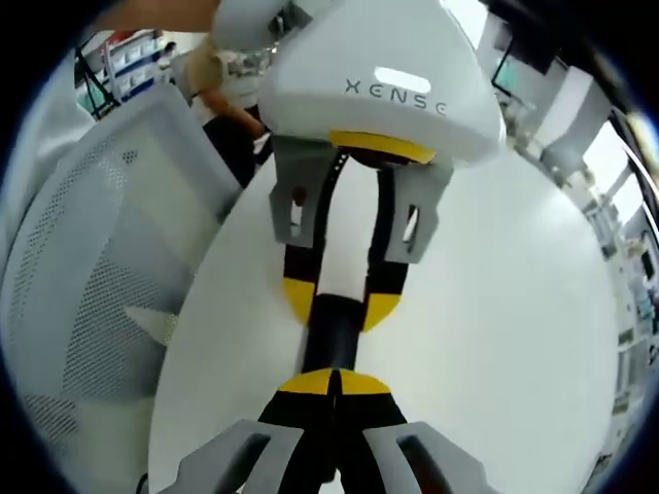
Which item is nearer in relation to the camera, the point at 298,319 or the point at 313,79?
the point at 313,79

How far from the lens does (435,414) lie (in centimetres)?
14.1

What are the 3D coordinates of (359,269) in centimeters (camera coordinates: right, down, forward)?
(2.5, 0.7, 19.6)

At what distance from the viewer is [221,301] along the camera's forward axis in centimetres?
16.9

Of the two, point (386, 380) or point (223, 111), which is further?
point (223, 111)

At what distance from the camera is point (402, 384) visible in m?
0.153

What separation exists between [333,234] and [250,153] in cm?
90.9

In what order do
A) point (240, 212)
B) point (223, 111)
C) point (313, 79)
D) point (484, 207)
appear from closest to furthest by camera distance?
1. point (313, 79)
2. point (240, 212)
3. point (484, 207)
4. point (223, 111)

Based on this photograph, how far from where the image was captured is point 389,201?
107 mm

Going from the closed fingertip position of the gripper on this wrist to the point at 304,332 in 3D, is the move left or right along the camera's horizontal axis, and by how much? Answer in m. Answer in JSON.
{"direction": "left", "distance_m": 0.033}

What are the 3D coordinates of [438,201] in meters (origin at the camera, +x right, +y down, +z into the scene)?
(0.055, -0.031, 0.100)

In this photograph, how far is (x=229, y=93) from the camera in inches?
25.73

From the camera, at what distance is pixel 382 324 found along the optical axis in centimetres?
17.5

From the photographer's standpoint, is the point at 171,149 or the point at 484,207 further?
the point at 484,207

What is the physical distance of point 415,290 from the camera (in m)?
0.192

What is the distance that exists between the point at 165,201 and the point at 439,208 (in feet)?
1.036

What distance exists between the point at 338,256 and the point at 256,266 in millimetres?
74

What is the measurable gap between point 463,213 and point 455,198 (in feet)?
0.088

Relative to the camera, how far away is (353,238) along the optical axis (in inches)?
8.26

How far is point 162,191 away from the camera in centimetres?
16.4

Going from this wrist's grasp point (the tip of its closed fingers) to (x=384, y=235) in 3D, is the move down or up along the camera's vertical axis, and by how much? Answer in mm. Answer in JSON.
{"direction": "up", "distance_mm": 70}

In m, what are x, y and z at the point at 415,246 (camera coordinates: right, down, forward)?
(0.046, -0.009, 0.115)

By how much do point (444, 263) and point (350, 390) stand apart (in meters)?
0.177

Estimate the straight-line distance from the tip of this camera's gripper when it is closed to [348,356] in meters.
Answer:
0.025

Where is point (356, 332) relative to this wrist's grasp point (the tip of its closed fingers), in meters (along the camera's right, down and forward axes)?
(0.008, -0.001, 0.032)

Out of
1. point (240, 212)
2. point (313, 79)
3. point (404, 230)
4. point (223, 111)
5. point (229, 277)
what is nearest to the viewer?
point (313, 79)

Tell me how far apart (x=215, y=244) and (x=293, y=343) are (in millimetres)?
120
